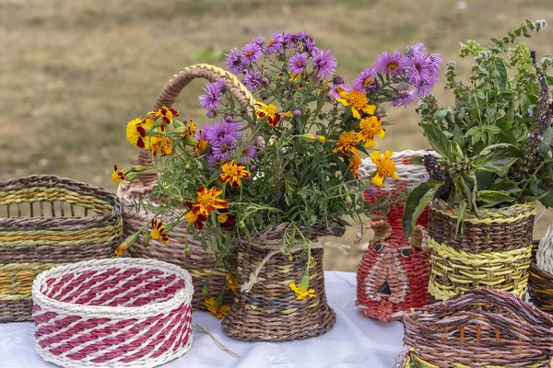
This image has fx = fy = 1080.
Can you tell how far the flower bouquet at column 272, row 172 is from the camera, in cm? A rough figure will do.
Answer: 141 centimetres.
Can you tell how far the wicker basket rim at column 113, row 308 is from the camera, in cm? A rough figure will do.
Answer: 137 centimetres.
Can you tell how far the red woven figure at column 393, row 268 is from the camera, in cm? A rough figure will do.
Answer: 153 centimetres.
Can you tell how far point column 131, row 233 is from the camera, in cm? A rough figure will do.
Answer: 162 centimetres.
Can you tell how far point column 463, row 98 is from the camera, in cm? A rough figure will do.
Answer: 144 centimetres.
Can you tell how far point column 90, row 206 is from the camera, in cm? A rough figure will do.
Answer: 164 centimetres.
